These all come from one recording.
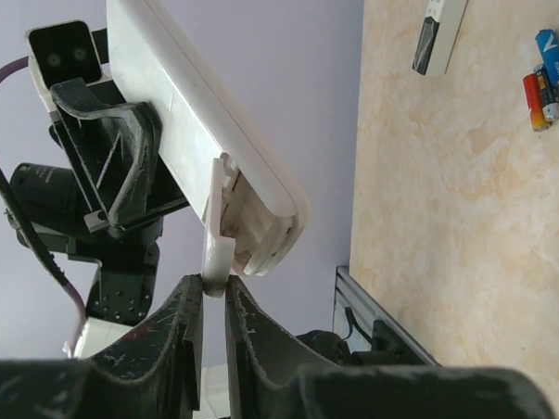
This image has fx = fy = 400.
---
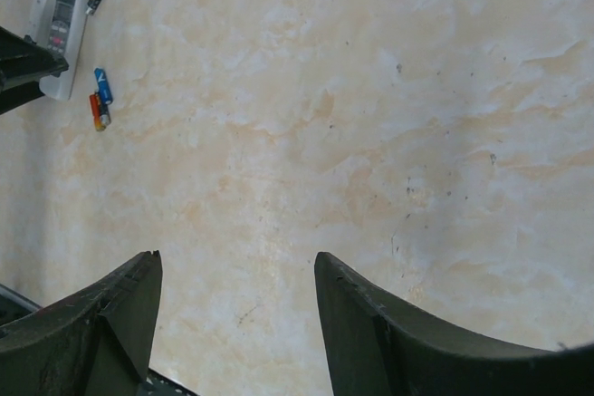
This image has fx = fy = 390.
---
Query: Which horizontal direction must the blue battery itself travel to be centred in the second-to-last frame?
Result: Left.
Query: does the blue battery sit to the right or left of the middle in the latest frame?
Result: Left.
